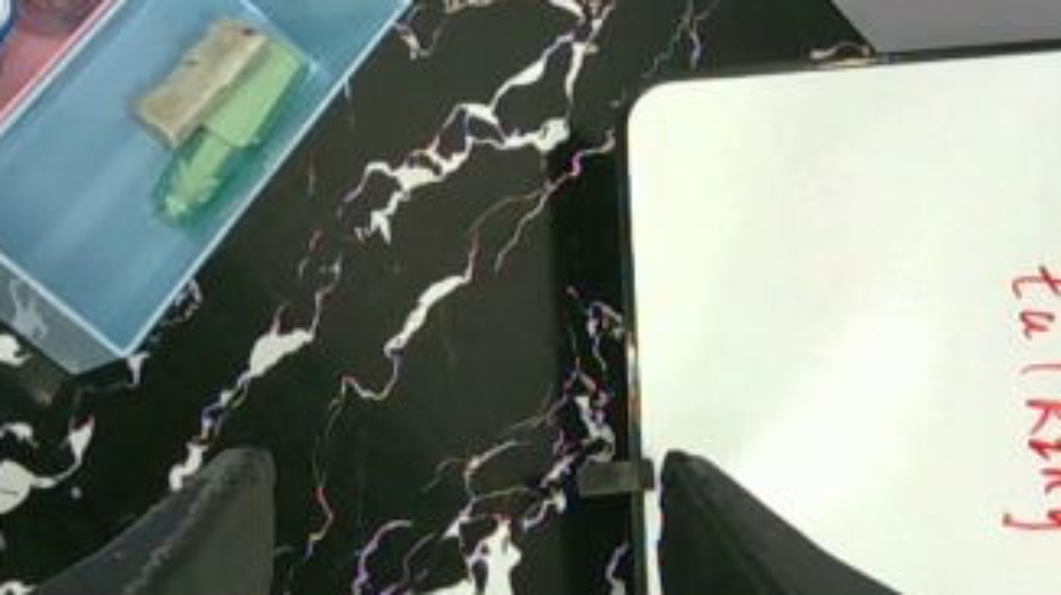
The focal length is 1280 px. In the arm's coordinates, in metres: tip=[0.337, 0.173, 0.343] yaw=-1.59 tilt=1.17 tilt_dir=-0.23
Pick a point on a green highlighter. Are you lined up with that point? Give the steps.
Green highlighter: pixel (229, 115)
Spot straight below the gripper: (41, 591)
Offset right in the image ≈ 0.053 m
Offset up in the image ≈ 0.176 m
Image right, in the arm's axes = (cos(yaw), sin(yaw)) = (cos(-1.59), sin(-1.59)) = (-0.019, -1.000)
Image up, in the arm's axes = (-sin(yaw), cos(yaw)) = (1.000, -0.019)
Move = offset right × image right + offset up × image up = 0.053 × (-0.019, -1.000) + 0.176 × (1.000, -0.019) = (0.175, -0.056) m
Target = tip + move = (0.337, 0.173) + (0.175, -0.056) = (0.512, 0.117) m
Length of the move = √(0.175² + (-0.056)²) = 0.184 m
Lined up (within 0.02 m)? 0.184 ≥ 0.02, so no
